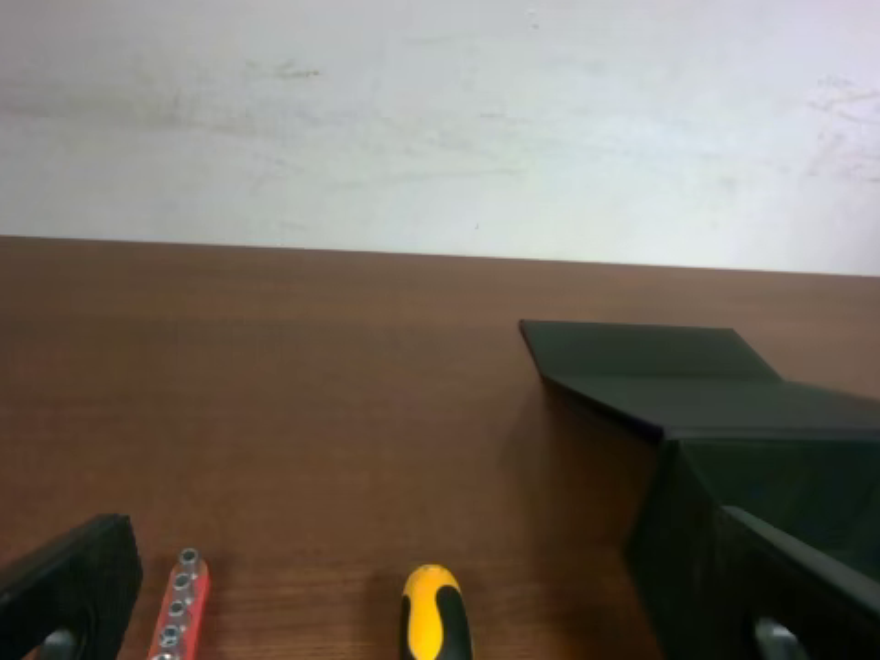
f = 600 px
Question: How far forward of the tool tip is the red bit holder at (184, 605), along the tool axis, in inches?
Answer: about 4.0 inches

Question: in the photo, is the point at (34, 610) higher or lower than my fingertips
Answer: lower

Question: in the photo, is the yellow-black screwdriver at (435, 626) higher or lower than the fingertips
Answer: lower

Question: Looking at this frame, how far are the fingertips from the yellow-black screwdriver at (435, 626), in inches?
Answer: about 6.4 inches

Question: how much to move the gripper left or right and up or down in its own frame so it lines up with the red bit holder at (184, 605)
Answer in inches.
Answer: left by 4.0 inches and down by 5.5 inches

